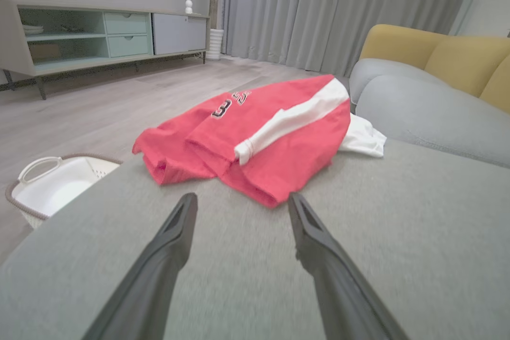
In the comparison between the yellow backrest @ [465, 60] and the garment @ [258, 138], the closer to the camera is the garment.
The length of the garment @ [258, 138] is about 24.0 centimeters.
